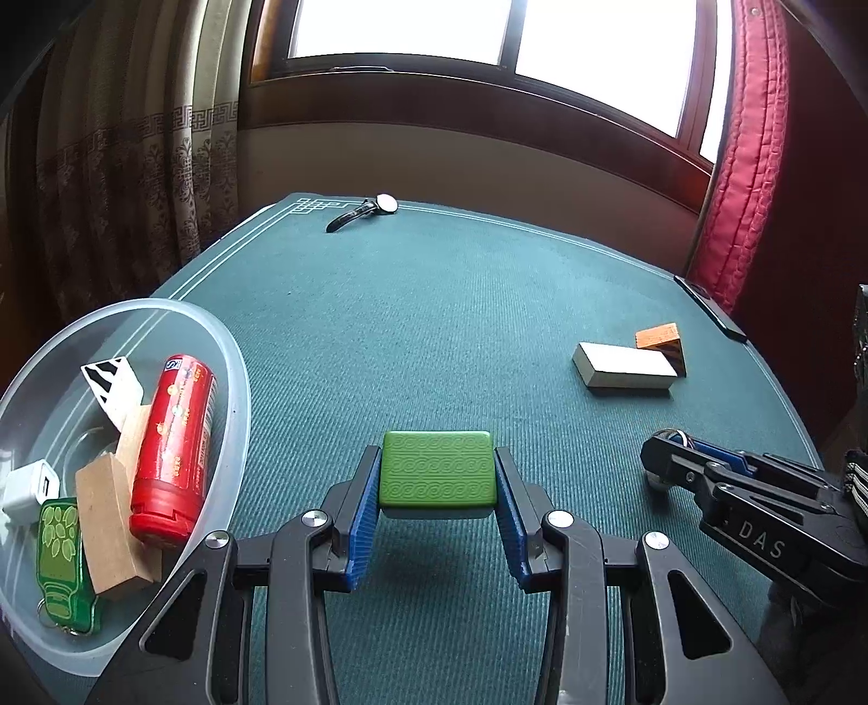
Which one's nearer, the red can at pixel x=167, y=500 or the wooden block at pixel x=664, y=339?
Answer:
the red can
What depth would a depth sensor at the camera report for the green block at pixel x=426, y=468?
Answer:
10.6 cm
